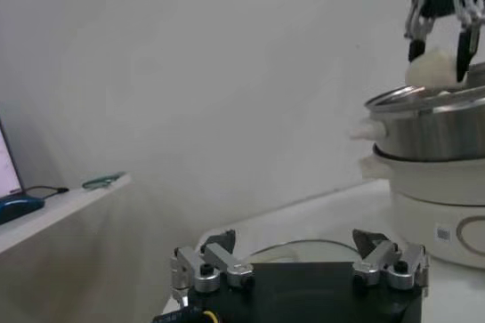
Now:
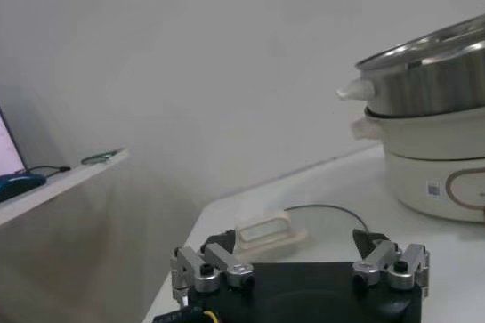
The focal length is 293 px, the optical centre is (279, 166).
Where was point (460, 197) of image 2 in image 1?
[471, 244]
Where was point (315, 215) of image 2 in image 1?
[319, 251]
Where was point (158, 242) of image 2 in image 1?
[153, 269]
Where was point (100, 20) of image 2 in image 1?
[112, 46]
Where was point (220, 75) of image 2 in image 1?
[226, 104]
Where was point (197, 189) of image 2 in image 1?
[196, 216]
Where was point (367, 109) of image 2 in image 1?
[376, 146]
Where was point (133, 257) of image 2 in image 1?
[124, 284]
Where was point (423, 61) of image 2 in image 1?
[434, 110]
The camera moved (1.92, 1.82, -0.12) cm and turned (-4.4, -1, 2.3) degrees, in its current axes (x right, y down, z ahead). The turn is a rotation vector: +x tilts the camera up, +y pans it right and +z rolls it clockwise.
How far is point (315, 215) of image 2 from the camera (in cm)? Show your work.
Match in image 1: (319, 251)
Lens distortion: small
Without the rotation = (319, 251) rotated by (4.4, 1, -2.3) degrees = (326, 226)
Parallax in x = 326 - 315 = 11 px
Pixels from centre = 326 - 279 = 47 px
Depth = (focal length * move right - pixels from centre * move ahead) / parallax = (293 * 1.92 - 47 * (-0.12)) / 11 = (562.56 - (-5.64)) / 11 = 568.2 / 11 = 51.7 cm
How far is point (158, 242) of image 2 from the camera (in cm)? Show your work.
Match in image 1: (153, 269)
Lens distortion: small
Without the rotation = (153, 269) rotated by (4.4, 1, -2.3) degrees = (166, 248)
Parallax in x = 166 - 158 = 8 px, too small to triangulate
Estimated depth ~ 82.3 cm
